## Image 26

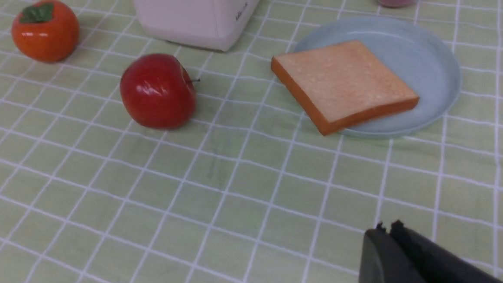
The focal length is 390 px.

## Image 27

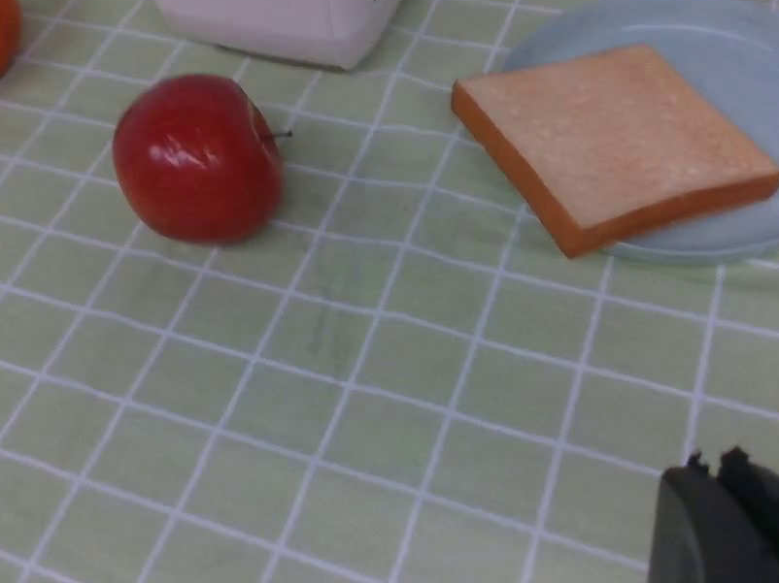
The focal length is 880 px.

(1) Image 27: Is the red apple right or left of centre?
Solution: left
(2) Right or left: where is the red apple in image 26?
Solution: left
